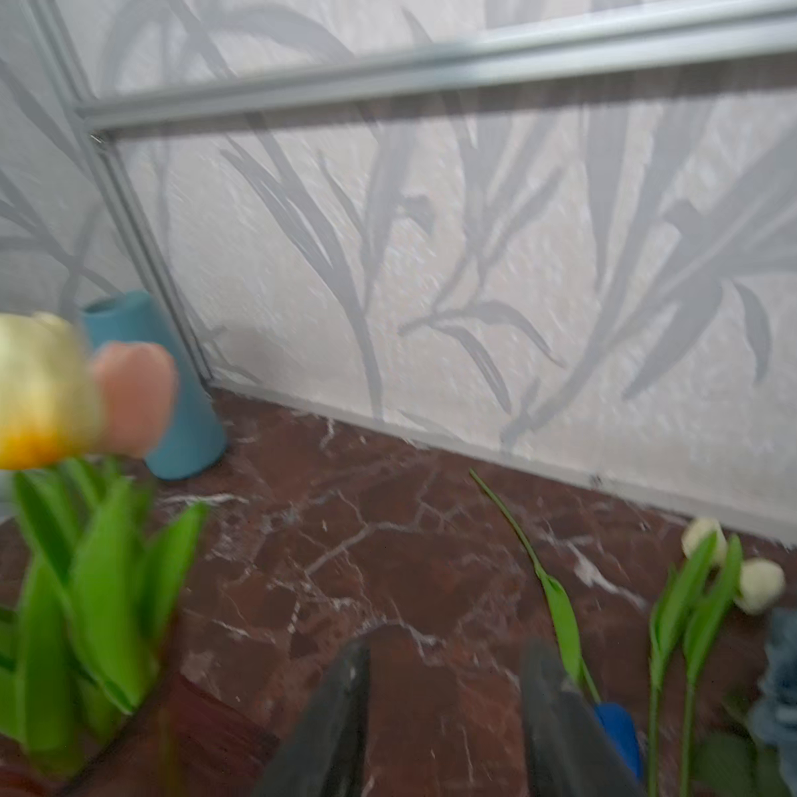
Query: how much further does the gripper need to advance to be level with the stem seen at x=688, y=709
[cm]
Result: That'd be 13.7 cm.
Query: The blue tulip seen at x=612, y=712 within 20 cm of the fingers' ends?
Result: No.
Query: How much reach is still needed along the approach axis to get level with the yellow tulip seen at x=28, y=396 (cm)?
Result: 5.3 cm from the fingertips.
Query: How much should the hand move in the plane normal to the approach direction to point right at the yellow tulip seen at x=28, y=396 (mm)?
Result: Move the gripper 121 mm to the left and 31 mm up.
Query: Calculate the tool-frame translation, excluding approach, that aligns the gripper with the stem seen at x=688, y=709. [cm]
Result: The alignment correction needed for the stem seen at x=688, y=709 in the gripper's own frame is 17.9 cm to the right and 24.6 cm down.
